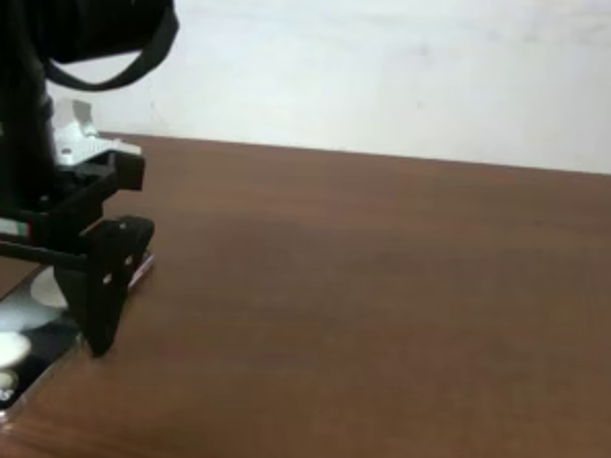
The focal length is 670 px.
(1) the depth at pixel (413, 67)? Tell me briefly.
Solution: Pixel (413, 67) has a depth from the camera of 0.588 metres.
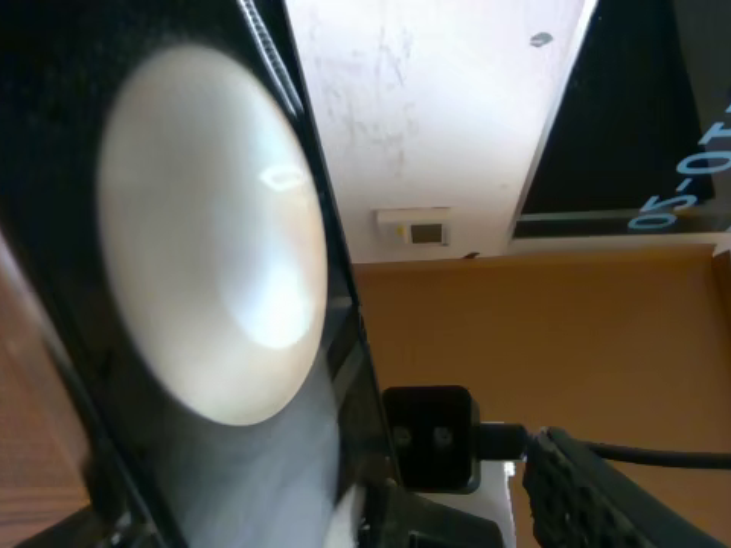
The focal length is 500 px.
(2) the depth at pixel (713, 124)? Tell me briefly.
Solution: Pixel (713, 124) has a depth from the camera of 0.646 metres.
